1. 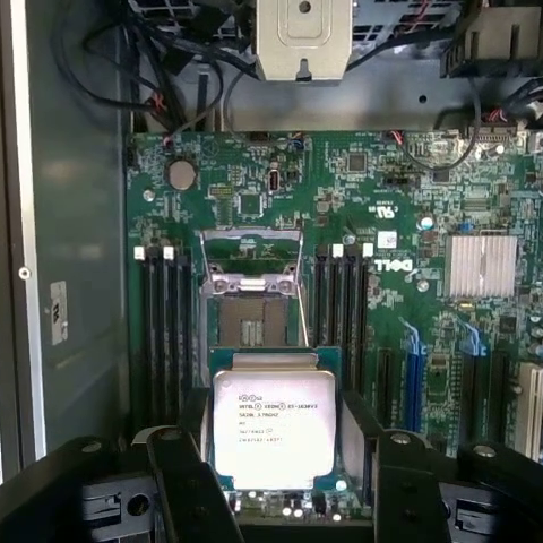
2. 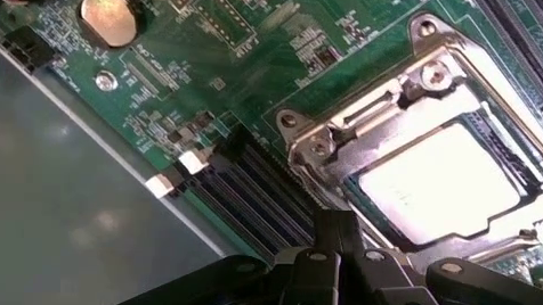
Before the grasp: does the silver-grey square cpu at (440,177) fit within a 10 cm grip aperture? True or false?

True

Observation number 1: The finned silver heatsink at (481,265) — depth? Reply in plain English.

Along the camera's viewing axis, the finned silver heatsink at (481,265) is 30.1 cm out.

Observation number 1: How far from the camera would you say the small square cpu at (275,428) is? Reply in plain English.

The camera sees the small square cpu at (275,428) at a depth of 13.8 cm.

